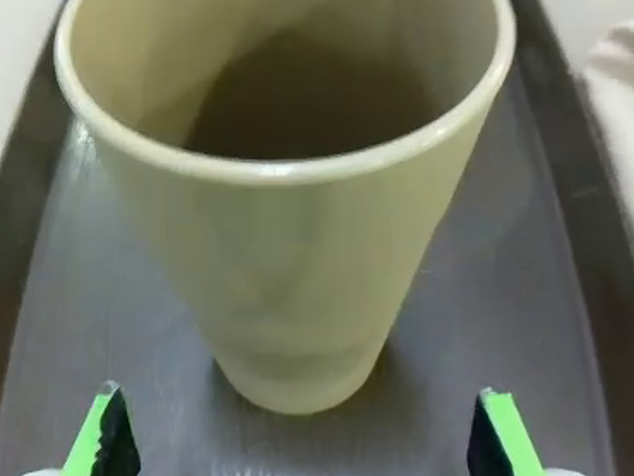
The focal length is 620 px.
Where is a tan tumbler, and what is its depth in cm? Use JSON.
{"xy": [283, 65], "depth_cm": 17.5}
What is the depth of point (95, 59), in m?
0.121
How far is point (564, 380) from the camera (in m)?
0.231
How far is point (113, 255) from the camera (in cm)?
27.2
